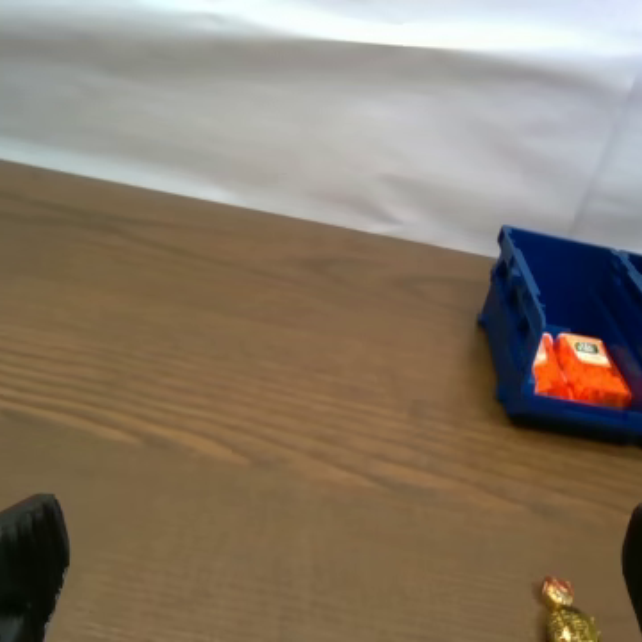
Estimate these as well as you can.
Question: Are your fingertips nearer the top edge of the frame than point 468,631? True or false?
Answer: True.

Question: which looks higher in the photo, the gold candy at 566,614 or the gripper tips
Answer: In the photo, the gripper tips appear higher than the gold candy at 566,614.

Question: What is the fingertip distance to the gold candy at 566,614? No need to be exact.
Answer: Looks like 0.23 meters.

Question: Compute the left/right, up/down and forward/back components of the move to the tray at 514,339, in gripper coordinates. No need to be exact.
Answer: Move the gripper 0.11 meters right, 0.11 meters down and 0.29 meters forward.

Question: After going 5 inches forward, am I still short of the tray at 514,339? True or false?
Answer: True

